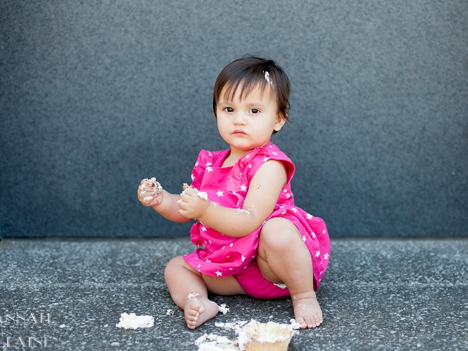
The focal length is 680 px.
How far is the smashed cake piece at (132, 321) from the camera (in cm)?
225.6
